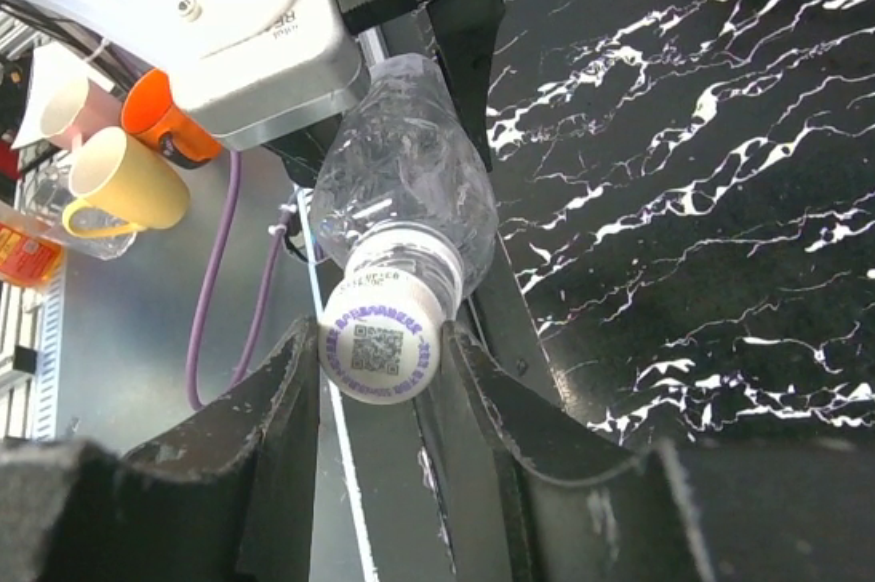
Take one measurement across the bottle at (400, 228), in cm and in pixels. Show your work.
Real span ≈ 5.9 cm
Endpoints: (315, 235), (497, 222)
Span in the image = √((497 − 315)² + (235 − 222)²) = 182 px
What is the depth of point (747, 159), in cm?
42.4
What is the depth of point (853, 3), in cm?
43.2
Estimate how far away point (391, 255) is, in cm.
16.2
